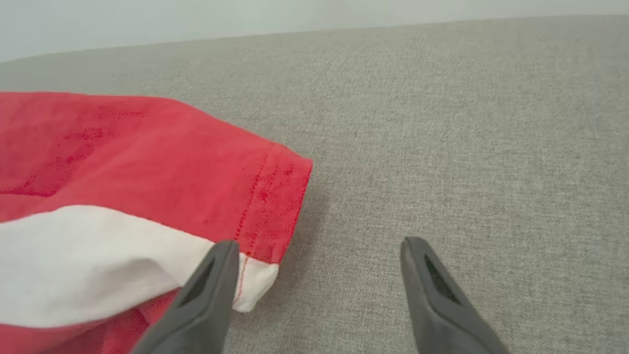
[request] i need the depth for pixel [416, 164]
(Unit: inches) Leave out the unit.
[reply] 8
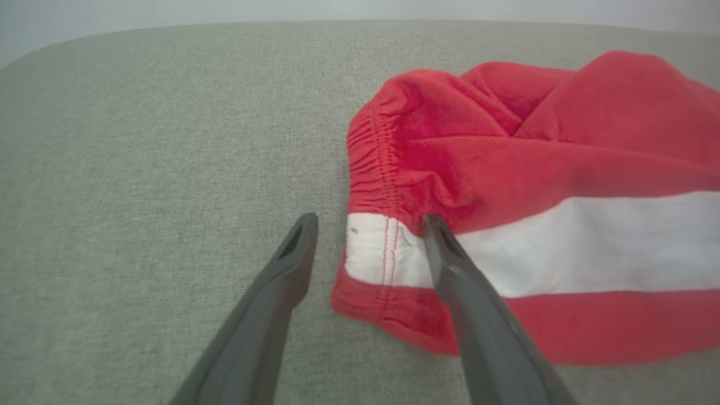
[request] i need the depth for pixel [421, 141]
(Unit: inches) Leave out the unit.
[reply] 5
